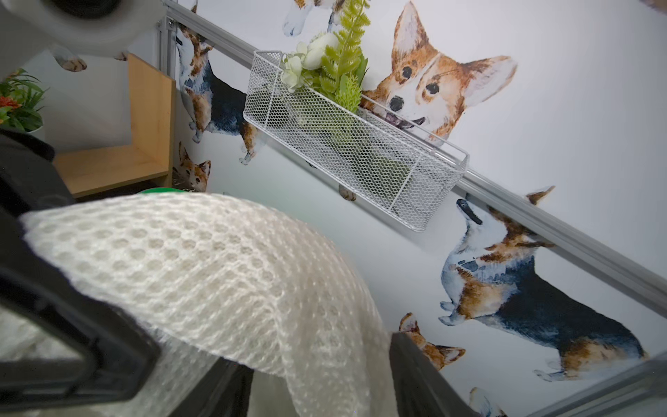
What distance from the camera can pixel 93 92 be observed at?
1.858 feet

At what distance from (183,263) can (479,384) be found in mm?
742

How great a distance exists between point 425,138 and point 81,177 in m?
0.744

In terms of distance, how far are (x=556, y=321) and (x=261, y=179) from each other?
0.718m

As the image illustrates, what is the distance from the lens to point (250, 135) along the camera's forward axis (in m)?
0.628

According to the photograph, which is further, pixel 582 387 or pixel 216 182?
pixel 216 182

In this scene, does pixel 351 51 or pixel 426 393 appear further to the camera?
pixel 351 51

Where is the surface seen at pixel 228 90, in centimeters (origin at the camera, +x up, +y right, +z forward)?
(29.6, -25.1, 61.4)

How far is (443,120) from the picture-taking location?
1.379ft

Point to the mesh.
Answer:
(216, 270)

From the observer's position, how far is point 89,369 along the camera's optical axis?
0.070 metres

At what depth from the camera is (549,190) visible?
39.2cm

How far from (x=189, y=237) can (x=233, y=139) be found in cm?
65.2

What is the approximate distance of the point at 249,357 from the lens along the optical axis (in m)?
0.071

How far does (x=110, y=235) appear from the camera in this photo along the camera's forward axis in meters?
0.070

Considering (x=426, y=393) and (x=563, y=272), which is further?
(x=563, y=272)

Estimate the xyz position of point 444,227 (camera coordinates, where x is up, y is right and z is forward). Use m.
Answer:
(-0.031, 0.251, 0.485)

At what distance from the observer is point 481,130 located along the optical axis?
403 millimetres
